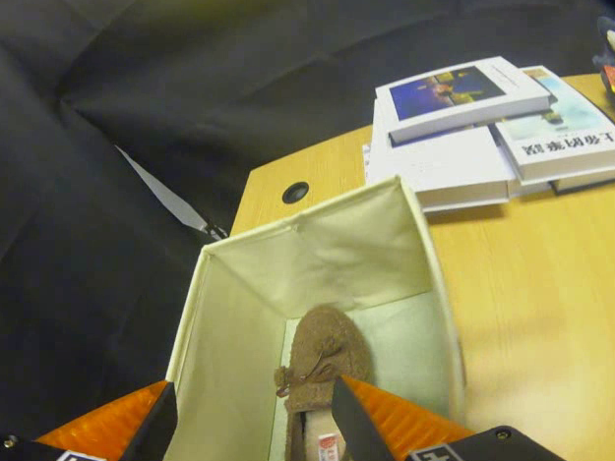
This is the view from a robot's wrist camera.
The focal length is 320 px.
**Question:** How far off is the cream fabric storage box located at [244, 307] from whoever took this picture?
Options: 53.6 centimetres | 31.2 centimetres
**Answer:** 31.2 centimetres

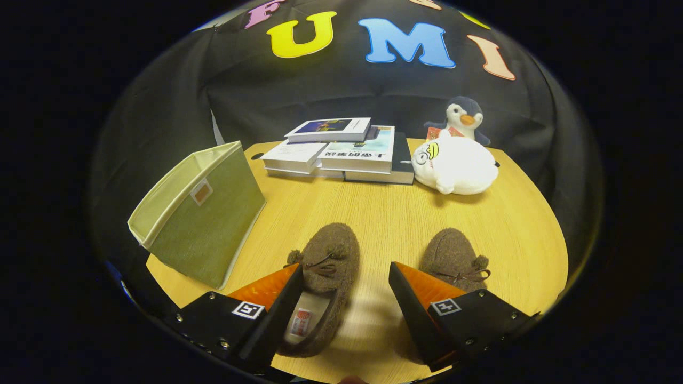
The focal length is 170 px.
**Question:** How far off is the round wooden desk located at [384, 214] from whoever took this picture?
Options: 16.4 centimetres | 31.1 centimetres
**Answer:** 31.1 centimetres

